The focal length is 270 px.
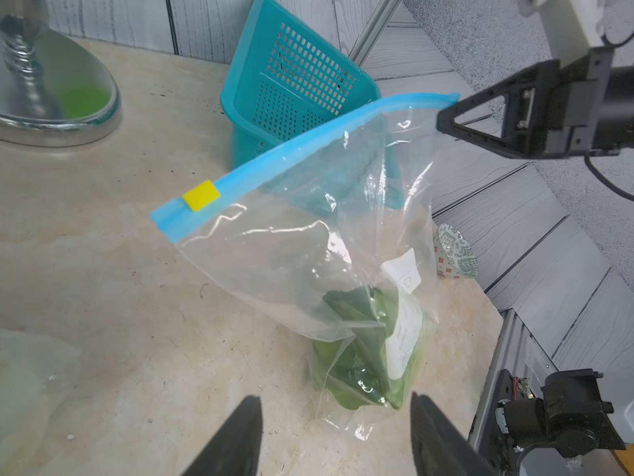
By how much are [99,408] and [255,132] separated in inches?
9.61

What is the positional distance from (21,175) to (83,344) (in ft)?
0.487

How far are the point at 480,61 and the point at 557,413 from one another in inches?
23.64

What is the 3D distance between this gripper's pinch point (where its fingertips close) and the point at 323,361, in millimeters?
181

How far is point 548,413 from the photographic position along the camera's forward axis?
0.335 meters

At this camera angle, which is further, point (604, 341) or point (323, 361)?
point (604, 341)

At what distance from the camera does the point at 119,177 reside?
0.923 feet

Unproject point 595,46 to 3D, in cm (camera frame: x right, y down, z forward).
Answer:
(17.8, -11.5, 16.8)

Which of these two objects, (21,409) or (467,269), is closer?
(21,409)

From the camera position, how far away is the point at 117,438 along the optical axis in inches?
7.41

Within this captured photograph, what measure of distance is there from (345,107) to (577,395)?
575 millimetres

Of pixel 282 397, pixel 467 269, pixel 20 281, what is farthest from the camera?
pixel 467 269

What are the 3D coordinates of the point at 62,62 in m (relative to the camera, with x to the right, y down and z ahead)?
(-0.256, -0.165, 0.287)

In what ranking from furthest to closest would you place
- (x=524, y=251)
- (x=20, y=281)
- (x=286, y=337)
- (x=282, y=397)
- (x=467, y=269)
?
(x=524, y=251) > (x=467, y=269) > (x=286, y=337) > (x=282, y=397) > (x=20, y=281)

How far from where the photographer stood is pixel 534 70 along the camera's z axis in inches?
7.83

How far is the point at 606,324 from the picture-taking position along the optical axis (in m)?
0.534

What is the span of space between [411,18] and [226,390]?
2.459 ft

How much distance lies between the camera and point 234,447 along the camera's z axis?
0.067 meters

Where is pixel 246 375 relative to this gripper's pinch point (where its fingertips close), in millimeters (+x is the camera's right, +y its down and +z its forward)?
(-71, 69, 160)

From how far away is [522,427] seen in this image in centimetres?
36.2

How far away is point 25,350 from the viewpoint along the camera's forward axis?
18.7cm

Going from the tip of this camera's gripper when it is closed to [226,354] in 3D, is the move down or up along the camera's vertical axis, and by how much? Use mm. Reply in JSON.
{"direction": "down", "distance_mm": 50}

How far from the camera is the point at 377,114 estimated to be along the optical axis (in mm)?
194

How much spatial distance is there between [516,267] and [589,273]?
128mm

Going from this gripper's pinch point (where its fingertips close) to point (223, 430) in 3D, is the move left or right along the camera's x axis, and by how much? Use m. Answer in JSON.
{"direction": "left", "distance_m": 0.030}

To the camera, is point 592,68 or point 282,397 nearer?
point 592,68

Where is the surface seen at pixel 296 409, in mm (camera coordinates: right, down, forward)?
(-20, 161, 261)
